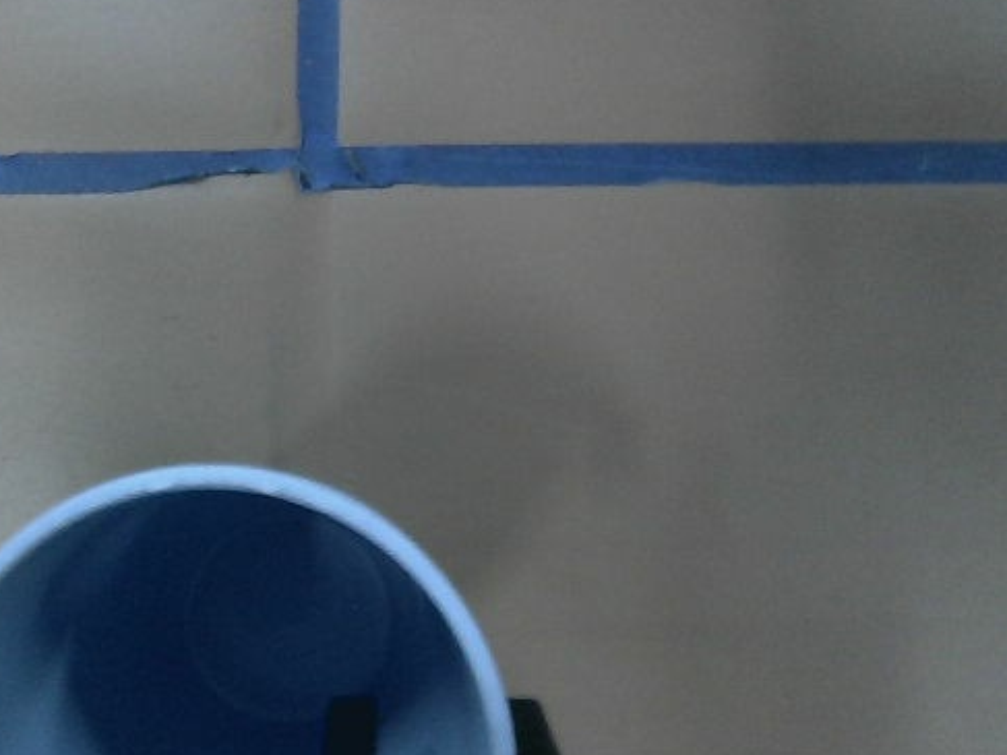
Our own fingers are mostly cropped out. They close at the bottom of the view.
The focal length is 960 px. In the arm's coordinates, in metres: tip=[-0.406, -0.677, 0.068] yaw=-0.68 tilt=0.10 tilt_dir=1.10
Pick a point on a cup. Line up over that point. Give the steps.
Cup: pixel (118, 710)
Spot straight below the gripper: (445, 746)
Gap right in the picture ≈ -0.059 m
Gap up in the picture ≈ 0.001 m
Picture right, in the arm's axes = (cos(yaw), sin(yaw)) = (cos(-0.68), sin(-0.68)) = (0.778, -0.629)
Picture up, in the arm's axes = (-sin(yaw), cos(yaw)) = (0.629, 0.778)
Move = gap right * picture right + gap up * picture up = -0.059 * (0.778, -0.629) + 0.001 * (0.629, 0.778) = (-0.045, 0.038) m
New position = tip + move = (-0.406, -0.677) + (-0.045, 0.038) = (-0.451, -0.639) m
Length of the move = sqrt((-0.045)^2 + 0.038^2) = 0.059 m
Lined up to begin with (within 0.02 m)? 0.059 >= 0.02, so no
